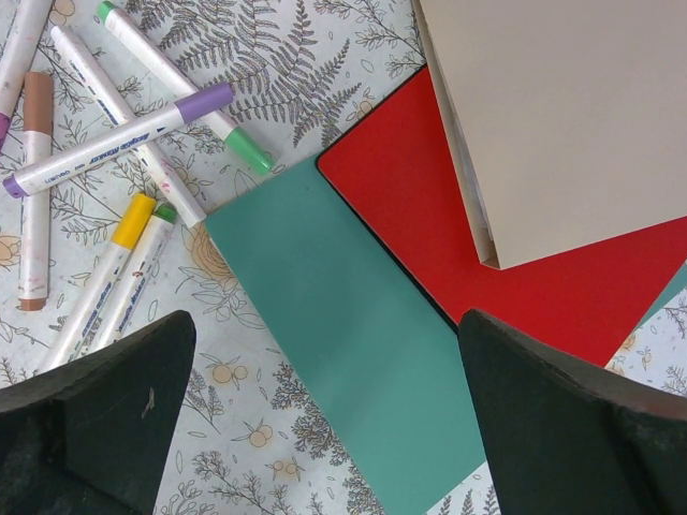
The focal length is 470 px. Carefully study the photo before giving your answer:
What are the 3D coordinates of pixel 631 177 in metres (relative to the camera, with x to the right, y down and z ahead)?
(0.194, -0.054, 0.317)

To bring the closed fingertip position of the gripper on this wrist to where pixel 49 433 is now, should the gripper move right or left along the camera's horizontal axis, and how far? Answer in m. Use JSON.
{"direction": "left", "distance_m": 0.041}

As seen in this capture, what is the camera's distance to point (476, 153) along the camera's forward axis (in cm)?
28.6

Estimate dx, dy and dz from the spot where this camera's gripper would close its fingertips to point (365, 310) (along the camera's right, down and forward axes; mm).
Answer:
(19, 14, 148)

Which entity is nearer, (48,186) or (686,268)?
(48,186)

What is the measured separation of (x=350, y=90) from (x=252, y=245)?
11.7 centimetres

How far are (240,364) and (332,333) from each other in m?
0.059

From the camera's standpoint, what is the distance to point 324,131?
292 millimetres

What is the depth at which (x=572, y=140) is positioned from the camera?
307mm

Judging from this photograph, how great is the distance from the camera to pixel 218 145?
27.1 centimetres

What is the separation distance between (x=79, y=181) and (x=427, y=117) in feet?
0.696

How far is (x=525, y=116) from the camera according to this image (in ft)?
0.981

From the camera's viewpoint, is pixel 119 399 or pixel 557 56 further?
pixel 557 56

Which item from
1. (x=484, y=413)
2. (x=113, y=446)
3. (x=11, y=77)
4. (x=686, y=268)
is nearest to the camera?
(x=113, y=446)

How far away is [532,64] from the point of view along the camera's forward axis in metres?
0.307

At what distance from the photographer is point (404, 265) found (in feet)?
0.955

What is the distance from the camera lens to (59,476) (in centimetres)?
7.3

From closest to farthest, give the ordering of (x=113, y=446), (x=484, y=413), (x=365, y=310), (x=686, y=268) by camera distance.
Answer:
(x=113, y=446) → (x=484, y=413) → (x=365, y=310) → (x=686, y=268)

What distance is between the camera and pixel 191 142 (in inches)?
10.47

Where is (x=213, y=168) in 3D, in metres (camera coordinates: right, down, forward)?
(-0.077, -0.052, 0.270)

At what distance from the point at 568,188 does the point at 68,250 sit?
301mm

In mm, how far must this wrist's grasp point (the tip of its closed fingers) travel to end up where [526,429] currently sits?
69

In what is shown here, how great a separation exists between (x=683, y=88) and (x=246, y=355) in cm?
35.9

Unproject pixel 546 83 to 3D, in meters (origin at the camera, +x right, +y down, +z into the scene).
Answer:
(0.133, -0.114, 0.307)

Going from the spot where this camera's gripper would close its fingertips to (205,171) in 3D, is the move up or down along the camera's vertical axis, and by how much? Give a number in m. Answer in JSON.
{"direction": "up", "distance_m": 0.070}

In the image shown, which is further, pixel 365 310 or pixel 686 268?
pixel 686 268

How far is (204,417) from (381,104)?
22.2cm
